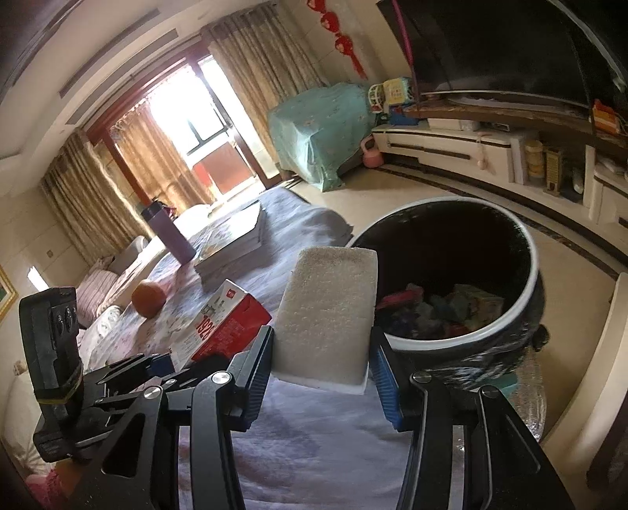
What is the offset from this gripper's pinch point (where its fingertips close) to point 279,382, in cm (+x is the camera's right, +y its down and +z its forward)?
(-3.9, 7.4, 8.7)

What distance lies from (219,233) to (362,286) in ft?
1.716

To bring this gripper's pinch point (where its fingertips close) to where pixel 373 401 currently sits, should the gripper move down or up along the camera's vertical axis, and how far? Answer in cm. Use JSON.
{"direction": "down", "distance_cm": 7.1}

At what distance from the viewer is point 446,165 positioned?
1225 millimetres

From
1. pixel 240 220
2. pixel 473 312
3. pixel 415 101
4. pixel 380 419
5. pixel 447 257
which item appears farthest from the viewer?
pixel 415 101

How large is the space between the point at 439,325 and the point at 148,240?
3057 mm

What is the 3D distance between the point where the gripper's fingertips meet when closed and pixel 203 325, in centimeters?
9.2

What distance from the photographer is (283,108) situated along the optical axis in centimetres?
211.0

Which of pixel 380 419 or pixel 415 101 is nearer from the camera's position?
pixel 380 419

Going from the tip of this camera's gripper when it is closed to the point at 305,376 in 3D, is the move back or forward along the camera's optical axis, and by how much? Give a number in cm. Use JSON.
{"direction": "back", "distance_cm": 3.3}

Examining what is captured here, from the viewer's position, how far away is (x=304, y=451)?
15.4cm

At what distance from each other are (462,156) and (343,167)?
3.607 ft

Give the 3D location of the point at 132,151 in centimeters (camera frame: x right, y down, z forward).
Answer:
(-289.8, -182.1, 260.0)

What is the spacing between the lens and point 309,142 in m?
1.753

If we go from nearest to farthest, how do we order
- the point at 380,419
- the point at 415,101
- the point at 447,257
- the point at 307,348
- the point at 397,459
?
the point at 307,348 < the point at 397,459 < the point at 380,419 < the point at 447,257 < the point at 415,101

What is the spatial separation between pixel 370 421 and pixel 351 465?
0.039m

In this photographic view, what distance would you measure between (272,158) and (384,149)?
1416 mm

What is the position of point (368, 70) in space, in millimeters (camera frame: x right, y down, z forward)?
(435, -1712, 1545)

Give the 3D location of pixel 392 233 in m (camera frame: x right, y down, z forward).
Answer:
(0.093, -0.045, 0.294)

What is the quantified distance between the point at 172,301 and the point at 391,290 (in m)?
0.474

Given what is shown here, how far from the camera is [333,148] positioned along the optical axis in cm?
180.0

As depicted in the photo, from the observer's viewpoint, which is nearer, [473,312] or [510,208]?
[473,312]

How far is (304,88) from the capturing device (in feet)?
7.526

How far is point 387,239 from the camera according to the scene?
0.294 m

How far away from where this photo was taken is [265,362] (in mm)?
95

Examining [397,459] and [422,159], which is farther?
[422,159]

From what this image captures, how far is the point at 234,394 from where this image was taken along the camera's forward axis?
68mm
